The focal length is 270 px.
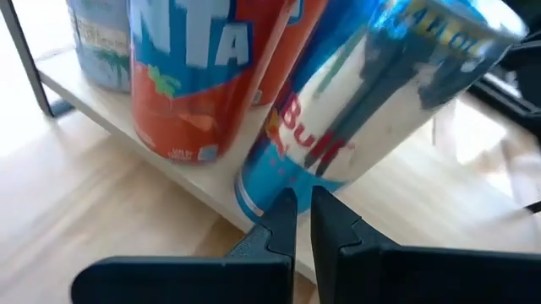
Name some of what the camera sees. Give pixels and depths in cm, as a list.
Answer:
- blue-and-silver can [363, 101]: 8.6 cm
- orange can [199, 76]: 11.2 cm

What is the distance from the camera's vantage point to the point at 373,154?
0.105 metres

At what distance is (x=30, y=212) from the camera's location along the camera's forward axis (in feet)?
0.533

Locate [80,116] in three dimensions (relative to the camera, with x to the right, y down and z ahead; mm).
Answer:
(-148, -30, 210)

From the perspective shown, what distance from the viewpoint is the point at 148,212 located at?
186 mm

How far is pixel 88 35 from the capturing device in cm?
14.8

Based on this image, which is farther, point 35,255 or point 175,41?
point 35,255

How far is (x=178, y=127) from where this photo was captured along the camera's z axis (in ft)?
0.455

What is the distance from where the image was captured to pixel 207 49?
0.335 feet

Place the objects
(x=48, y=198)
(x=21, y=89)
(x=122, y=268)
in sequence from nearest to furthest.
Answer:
(x=122, y=268) < (x=48, y=198) < (x=21, y=89)

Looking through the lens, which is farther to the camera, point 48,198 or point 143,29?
point 48,198

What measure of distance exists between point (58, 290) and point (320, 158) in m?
0.158

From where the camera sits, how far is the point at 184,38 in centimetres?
9.9

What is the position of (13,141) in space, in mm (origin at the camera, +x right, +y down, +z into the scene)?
(-174, -9, 182)

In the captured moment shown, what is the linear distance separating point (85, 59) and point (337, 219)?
0.174 meters

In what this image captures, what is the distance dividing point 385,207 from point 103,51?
0.718 ft

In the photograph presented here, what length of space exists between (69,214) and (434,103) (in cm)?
20.3

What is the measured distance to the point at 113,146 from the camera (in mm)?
205
